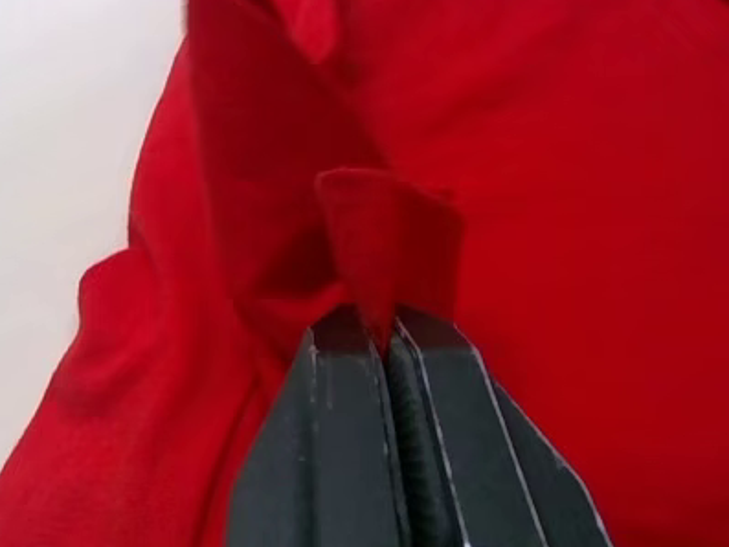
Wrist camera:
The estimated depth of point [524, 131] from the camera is 17.1 cm.
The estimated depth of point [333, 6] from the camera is 22.1 cm.
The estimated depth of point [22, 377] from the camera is 15.9 cm.
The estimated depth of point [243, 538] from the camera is 6.0 cm.
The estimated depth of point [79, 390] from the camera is 12.6 cm.
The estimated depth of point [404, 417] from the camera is 7.2 cm.
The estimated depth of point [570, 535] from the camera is 6.2 cm.
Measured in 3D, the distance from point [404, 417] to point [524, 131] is 11.5 cm.
